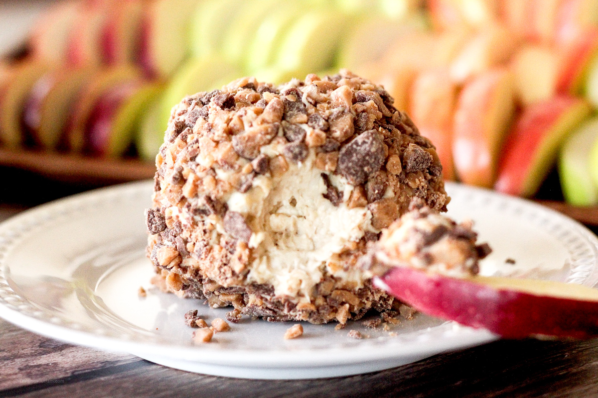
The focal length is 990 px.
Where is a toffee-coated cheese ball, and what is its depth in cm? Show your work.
Position in the image: (285, 194)
Opposite edges: (149, 251), (424, 137)
Size in pixels = √((424 - 149)² + (251 - 137)²) = 298 px
True size ≈ 9.8 cm
Depth = focal length · true size / size in pixels = 990 · 9.8 / 298 = 32.6 cm
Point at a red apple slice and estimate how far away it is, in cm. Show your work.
Position in the image: (482, 125)
Opposite edges: (469, 182), (494, 69)
Size in pixels = √((494 - 469)² + (182 - 69)²) = 116 px
True size ≈ 5.8 cm
Depth = focal length · true size / size in pixels = 990 · 5.8 / 116 = 49.5 cm
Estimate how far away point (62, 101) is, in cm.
61.6
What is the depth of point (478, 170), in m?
0.494
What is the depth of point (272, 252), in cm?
32.7
